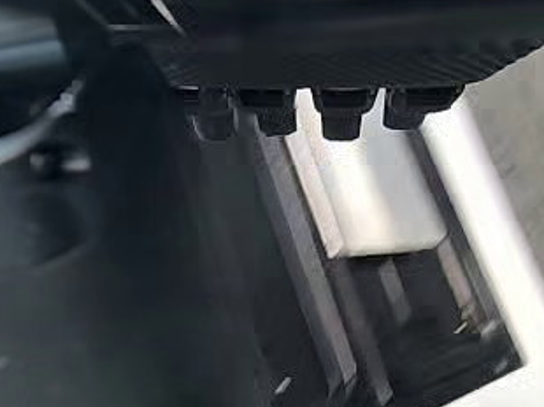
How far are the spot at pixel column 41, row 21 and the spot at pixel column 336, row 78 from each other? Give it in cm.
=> ~3.4 cm
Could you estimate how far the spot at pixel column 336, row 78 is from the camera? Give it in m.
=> ~0.071 m
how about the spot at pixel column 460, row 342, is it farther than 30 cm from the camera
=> yes
